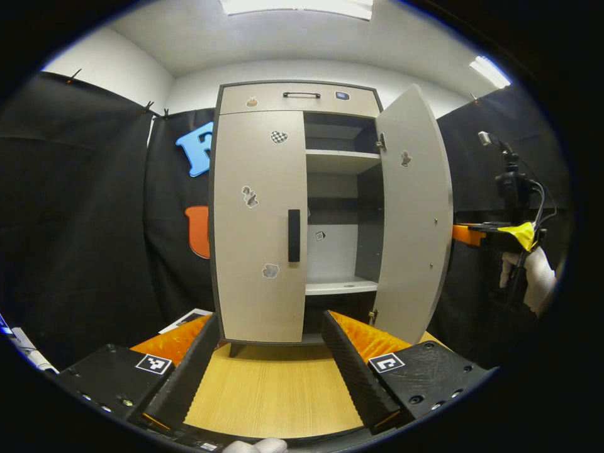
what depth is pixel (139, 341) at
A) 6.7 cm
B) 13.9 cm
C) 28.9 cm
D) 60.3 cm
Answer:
D
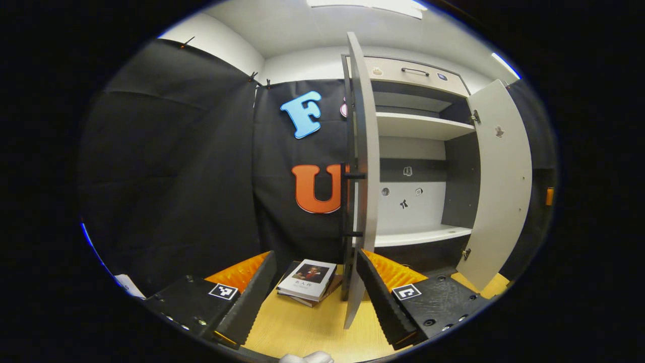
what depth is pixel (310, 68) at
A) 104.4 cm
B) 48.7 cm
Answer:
A
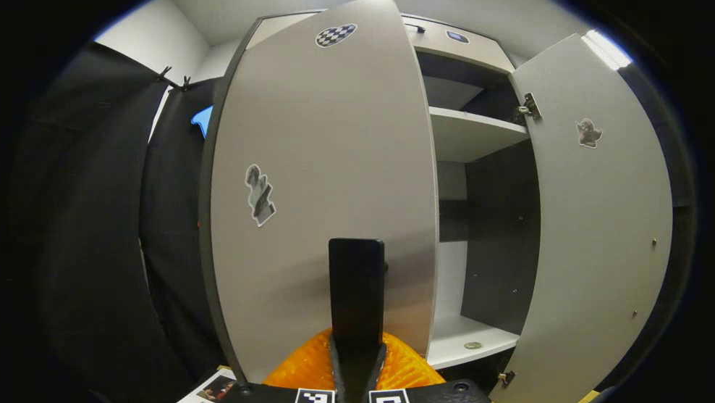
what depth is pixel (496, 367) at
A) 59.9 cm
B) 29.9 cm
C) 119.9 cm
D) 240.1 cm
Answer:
B
